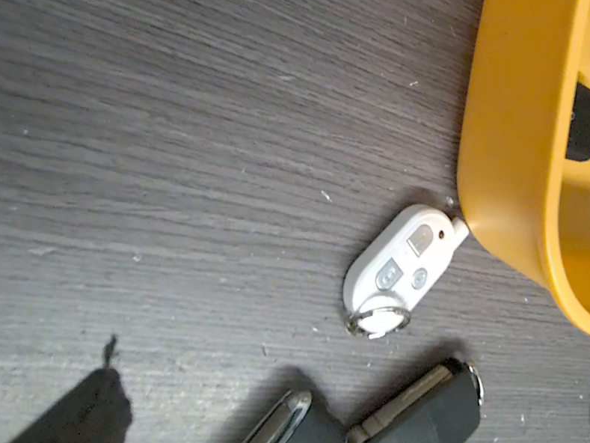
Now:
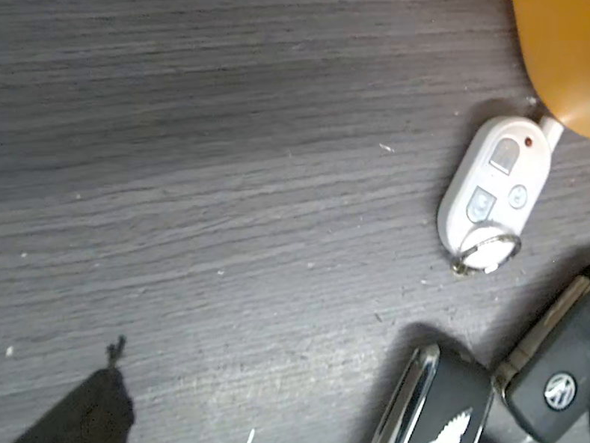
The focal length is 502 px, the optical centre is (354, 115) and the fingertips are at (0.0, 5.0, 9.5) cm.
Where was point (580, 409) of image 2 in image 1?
out of view
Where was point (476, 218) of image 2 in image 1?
[381, 286]
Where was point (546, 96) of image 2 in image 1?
[464, 202]
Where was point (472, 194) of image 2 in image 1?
[385, 263]
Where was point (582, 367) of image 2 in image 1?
out of view
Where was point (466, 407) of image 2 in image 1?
out of view
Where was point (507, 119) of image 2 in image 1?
[430, 209]
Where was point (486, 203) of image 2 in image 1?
[394, 275]
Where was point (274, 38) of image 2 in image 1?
[268, 62]
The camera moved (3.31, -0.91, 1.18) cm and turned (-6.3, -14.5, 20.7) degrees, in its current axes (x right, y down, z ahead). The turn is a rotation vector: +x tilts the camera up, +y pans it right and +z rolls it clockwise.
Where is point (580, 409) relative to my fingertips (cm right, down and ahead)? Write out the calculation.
Same point in image 1: out of view, so can't triangulate
Depth by eye ~ 18.6 cm
Right of the camera ~ 8.4 cm
Down from the camera ~ 10.2 cm
From the fingertips = (right, down, depth) - fingertips = (8.4, 10.2, 18.6) - (0.0, 5.0, 9.5) = (8.4, 5.2, 9.1) cm
If I closed now, would that point be between the fingertips? no
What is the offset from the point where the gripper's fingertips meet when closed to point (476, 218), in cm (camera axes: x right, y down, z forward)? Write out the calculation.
Same point in image 1: (381, 286)
Lens distortion: small
Corrected for the turn = (381, 286) rotated by (6.3, 14.5, -20.7) degrees = (560, 191)
Shift in x = 560 - 476 = 84 px
Pixels from centre = 560 - 354 = 206 px
Depth = (focal length * move right - pixels from centre * move ahead) / shift = (502 * 3.31 - 206 * 1.18) / 84 = (1661.62 - 243.08) / 84 = 1418.54 / 84 = 16.9 cm
Right of the camera ~ 4.1 cm
Down from the camera ~ 3.3 cm
From the fingertips = (right, down, depth) - fingertips = (4.1, 3.3, 16.9) - (0.0, 5.0, 9.5) = (4.1, -1.7, 7.4) cm
If I closed now, would that point be between the fingertips? no
